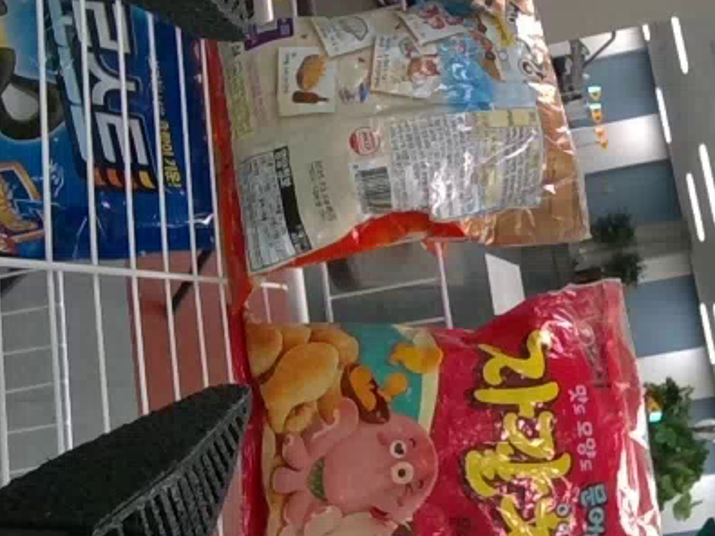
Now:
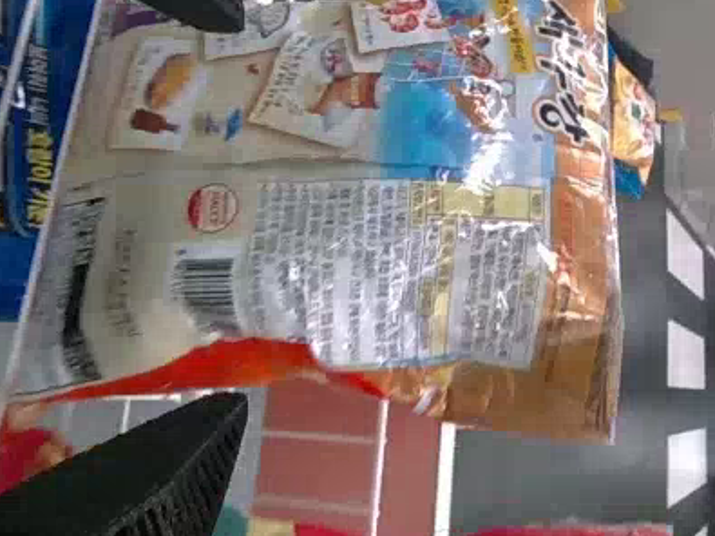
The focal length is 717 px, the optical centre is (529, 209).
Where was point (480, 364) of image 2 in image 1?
[512, 210]
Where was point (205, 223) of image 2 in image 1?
[363, 150]
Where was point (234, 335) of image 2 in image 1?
[383, 212]
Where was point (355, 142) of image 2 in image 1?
[433, 94]
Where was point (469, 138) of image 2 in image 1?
[492, 85]
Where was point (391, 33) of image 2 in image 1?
[433, 30]
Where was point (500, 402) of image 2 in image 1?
[526, 228]
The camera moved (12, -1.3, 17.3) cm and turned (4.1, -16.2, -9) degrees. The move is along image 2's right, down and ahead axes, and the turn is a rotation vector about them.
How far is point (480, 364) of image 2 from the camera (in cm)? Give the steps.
Same point in image 1: (512, 210)
Lens distortion: small
Corrected for the turn = (512, 210) rotated by (-4.1, 16.2, 9) degrees = (714, 276)
Disparity in x = 714 − 480 = 234 px
Pixels from centre = 714 − 529 = 185 px
Depth = (focal length × move right − pixels from centre × move ahead) ÷ disparity = (717 × 12 − 185 × 17.3) ÷ 234 = (8604 − 3200.5) ÷ 234 = 5403.5 ÷ 234 = 23.1 cm
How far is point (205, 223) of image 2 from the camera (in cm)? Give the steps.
Same point in image 1: (363, 150)
Lens distortion: small
Corrected for the turn = (363, 150) rotated by (-4.1, 16.2, 9) degrees = (575, 194)
Disparity in x = 575 − 205 = 370 px
Pixels from centre = 575 − 529 = 46 px
Depth = (focal length × move right − pixels from centre × move ahead) ÷ disparity = (717 × 12 − 46 × 17.3) ÷ 370 = (8604 − 795.8) ÷ 370 = 7808.2 ÷ 370 = 21.1 cm
